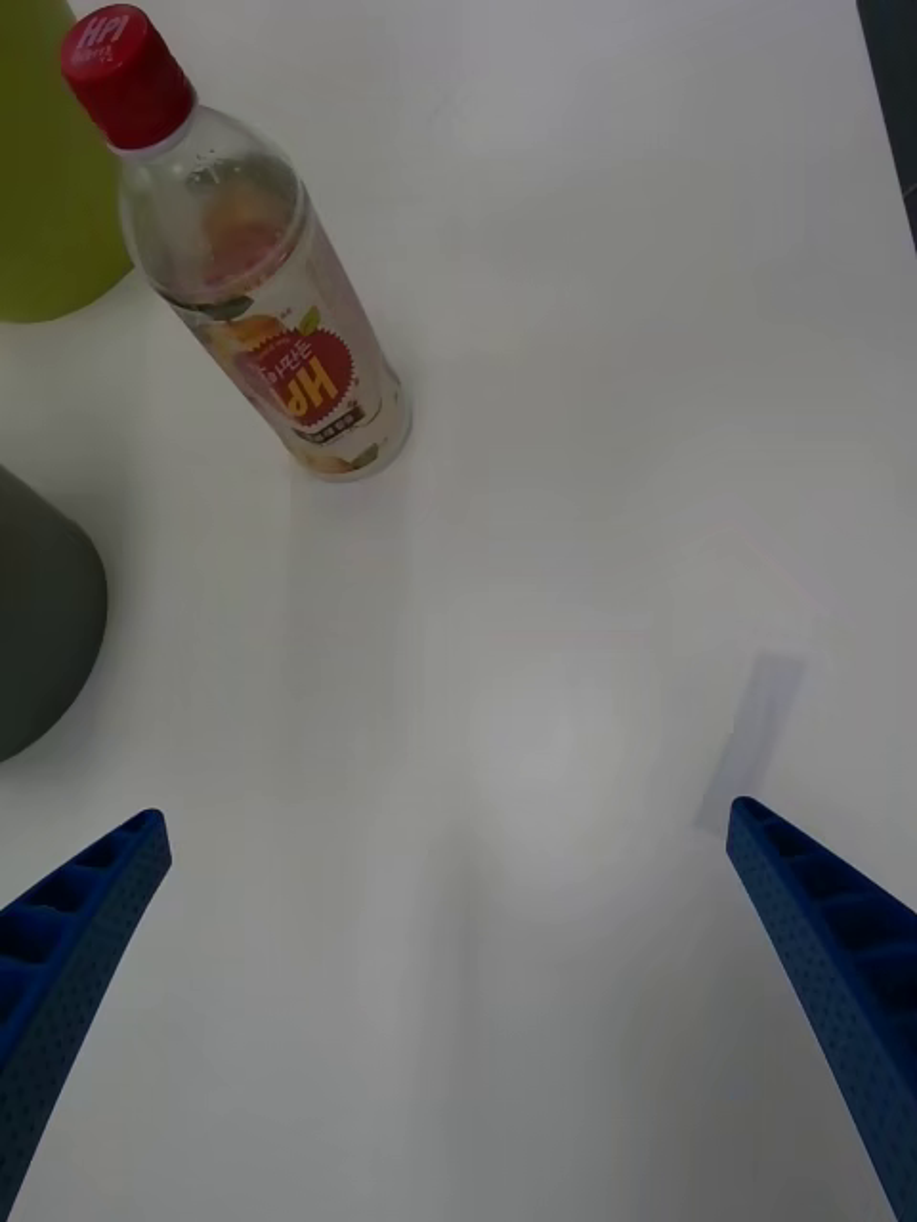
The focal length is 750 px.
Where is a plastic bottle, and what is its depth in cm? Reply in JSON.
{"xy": [255, 270], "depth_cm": 26.3}
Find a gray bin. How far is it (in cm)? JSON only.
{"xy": [41, 611], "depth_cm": 35.2}
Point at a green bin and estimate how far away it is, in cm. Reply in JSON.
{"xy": [44, 184], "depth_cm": 40.5}
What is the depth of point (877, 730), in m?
0.31
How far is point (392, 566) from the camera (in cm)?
37.5
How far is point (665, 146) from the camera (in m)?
0.41
